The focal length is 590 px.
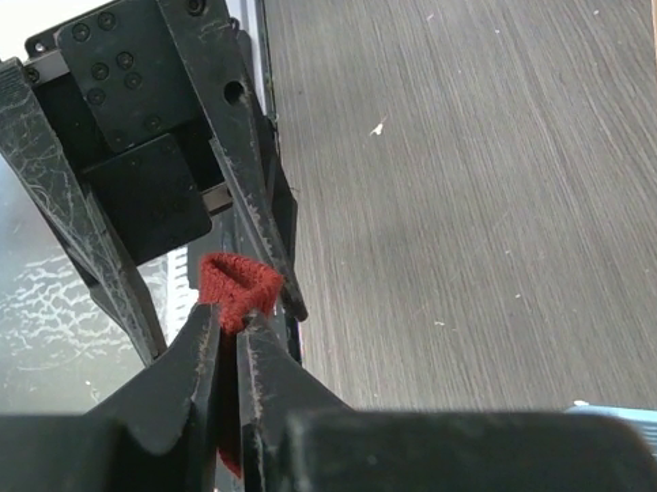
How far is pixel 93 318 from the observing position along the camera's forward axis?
605 millimetres

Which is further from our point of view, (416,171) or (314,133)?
(314,133)

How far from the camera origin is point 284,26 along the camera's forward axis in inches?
25.78

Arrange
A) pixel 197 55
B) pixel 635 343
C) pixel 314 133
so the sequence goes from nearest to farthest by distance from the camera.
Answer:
pixel 197 55 → pixel 635 343 → pixel 314 133

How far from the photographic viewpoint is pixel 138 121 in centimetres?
21.5

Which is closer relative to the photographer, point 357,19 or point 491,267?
point 491,267

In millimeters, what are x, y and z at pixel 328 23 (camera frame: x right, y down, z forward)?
(-2, -234, 625)

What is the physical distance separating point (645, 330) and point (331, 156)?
0.285 m

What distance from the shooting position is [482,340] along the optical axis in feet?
1.434

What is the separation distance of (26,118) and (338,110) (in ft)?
1.356

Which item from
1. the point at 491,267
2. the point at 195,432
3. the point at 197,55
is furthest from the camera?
the point at 491,267

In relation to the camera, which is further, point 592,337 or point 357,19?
point 357,19

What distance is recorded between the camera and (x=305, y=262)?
1.720 ft

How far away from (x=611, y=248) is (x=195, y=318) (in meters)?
0.367

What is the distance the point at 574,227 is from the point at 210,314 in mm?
366

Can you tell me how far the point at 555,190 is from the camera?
1.500 ft

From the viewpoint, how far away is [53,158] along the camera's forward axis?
190mm

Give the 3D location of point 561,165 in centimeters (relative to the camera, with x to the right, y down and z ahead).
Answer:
(16.8, -6.0, 46.3)

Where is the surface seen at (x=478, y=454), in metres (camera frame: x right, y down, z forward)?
(0.008, 0.012, 0.034)

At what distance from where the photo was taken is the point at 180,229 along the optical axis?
243 millimetres

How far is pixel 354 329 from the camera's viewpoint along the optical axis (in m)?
0.480

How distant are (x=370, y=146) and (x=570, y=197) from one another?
0.172 m

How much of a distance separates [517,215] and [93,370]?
0.425m
